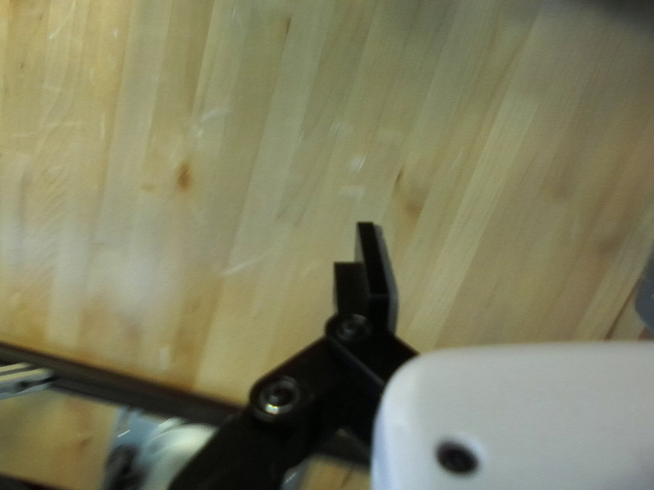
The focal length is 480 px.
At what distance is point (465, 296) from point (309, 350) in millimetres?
335

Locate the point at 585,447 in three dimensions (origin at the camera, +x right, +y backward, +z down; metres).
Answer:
(0.035, -0.065, 0.027)

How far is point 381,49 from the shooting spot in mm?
349

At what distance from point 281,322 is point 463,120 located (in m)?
0.229

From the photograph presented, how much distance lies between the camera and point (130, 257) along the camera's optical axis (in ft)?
1.339

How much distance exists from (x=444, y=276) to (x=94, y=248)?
0.985ft

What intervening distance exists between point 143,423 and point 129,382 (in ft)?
0.153

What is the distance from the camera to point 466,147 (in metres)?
0.374

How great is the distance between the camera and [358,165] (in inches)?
14.92

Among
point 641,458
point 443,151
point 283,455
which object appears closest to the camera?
point 641,458

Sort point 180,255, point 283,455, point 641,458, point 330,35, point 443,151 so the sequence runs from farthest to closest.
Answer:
point 180,255 → point 443,151 → point 330,35 → point 283,455 → point 641,458

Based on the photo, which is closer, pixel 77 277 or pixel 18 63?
pixel 18 63

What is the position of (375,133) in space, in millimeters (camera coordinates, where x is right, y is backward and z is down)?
(38, -371, -87)

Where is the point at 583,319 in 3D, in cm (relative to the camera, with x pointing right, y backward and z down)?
(22.6, -42.2, 6.5)

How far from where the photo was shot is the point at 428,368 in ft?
0.253

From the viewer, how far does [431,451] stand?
0.216 feet

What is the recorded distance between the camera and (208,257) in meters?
0.407

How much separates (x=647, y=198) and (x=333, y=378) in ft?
1.279

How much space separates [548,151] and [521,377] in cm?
34.5

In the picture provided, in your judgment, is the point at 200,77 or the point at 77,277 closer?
the point at 200,77

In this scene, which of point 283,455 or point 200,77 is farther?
point 200,77

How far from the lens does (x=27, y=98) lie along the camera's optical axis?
365 mm

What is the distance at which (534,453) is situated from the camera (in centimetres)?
6.4
